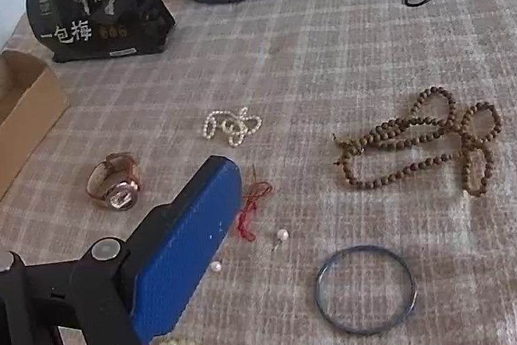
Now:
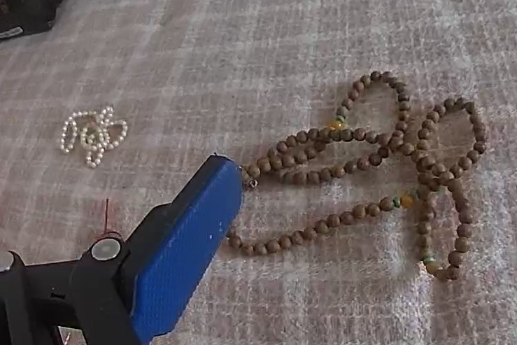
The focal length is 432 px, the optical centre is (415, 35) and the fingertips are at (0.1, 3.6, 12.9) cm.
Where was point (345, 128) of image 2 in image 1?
[418, 117]
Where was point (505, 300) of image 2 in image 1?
[512, 210]
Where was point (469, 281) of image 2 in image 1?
[491, 200]
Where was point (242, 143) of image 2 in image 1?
[349, 128]
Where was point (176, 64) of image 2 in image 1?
[291, 80]
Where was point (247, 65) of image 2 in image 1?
[346, 82]
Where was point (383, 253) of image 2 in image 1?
[443, 185]
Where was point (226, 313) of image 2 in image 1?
[347, 223]
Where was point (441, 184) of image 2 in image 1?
[475, 147]
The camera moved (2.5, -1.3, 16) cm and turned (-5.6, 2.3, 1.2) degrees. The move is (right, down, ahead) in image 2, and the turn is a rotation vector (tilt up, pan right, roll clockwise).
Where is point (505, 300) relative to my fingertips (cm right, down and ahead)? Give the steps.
Match in image 1: (512, 210)
Lens distortion: too large to triangulate
Depth ~ 15.6 cm
Right of the camera ~ 3.8 cm
Down from the camera ~ 11.3 cm
Offset = (right, down, depth) - fingertips = (3.8, 11.3, 15.6) - (0.1, 3.6, 12.9) = (3.7, 7.7, 2.7) cm
If I closed now, would that point be between the fingertips? no
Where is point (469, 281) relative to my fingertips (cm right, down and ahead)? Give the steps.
Match in image 1: (491, 200)
Lens distortion: too large to triangulate
Depth ~ 16.5 cm
Right of the camera ~ 2.3 cm
Down from the camera ~ 10.7 cm
Offset = (right, down, depth) - fingertips = (2.3, 10.7, 16.5) - (0.1, 3.6, 12.9) = (2.2, 7.1, 3.6) cm
If I closed now, would that point be between the fingertips? no
